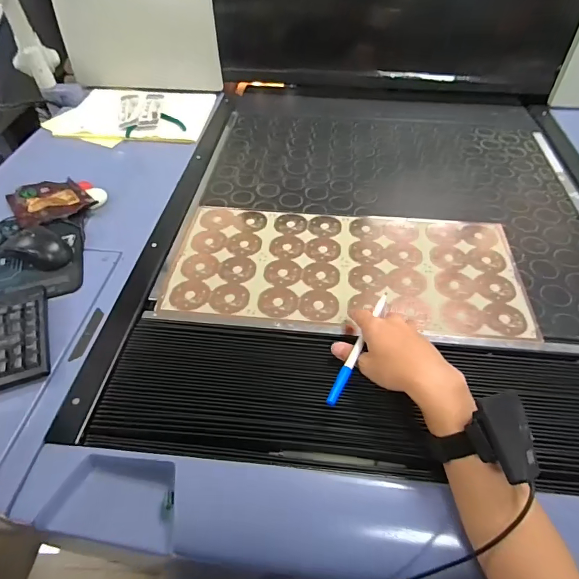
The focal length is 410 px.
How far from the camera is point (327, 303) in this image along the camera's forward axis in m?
0.571

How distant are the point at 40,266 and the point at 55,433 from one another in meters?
0.287

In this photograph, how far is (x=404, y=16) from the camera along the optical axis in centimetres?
179.0

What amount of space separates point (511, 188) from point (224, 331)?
603mm

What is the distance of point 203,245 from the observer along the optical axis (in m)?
0.657

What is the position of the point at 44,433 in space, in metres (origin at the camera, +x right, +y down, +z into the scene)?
(-0.269, 0.159, 0.439)

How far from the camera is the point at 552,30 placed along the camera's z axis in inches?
57.28

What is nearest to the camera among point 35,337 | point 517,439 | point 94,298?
point 517,439

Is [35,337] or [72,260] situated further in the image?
[72,260]

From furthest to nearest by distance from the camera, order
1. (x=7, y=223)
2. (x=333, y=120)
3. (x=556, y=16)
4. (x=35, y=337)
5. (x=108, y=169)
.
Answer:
1. (x=556, y=16)
2. (x=333, y=120)
3. (x=108, y=169)
4. (x=7, y=223)
5. (x=35, y=337)

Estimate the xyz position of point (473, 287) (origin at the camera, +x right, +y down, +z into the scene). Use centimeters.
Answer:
(26.6, -0.2, 58.9)

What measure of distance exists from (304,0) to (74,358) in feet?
6.635

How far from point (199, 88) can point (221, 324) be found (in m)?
0.763

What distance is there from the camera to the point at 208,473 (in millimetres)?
525

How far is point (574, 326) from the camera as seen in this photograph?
0.539m

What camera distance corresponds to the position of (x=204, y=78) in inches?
40.79

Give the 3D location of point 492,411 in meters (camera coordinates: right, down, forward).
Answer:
(0.168, 0.102, 0.331)

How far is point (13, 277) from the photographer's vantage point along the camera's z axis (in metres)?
0.608

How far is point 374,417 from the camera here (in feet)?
1.426

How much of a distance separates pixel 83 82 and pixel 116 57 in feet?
0.364

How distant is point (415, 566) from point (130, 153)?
853 mm

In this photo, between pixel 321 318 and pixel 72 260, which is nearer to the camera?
pixel 321 318
